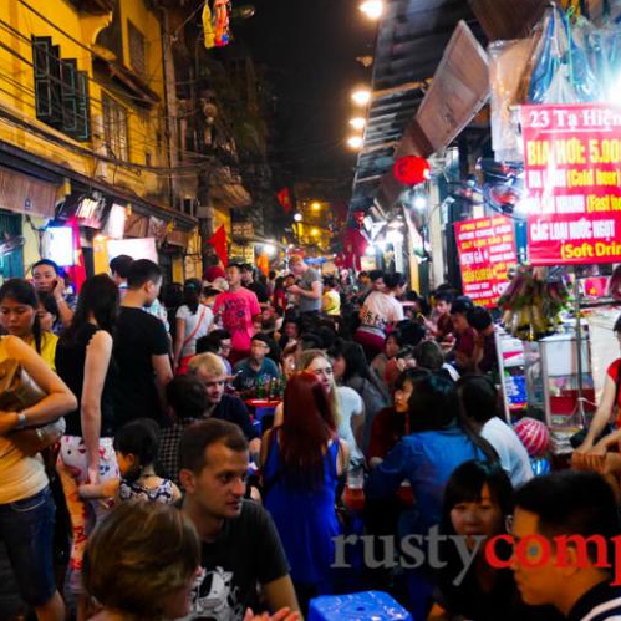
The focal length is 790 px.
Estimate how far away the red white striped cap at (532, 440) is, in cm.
611.3
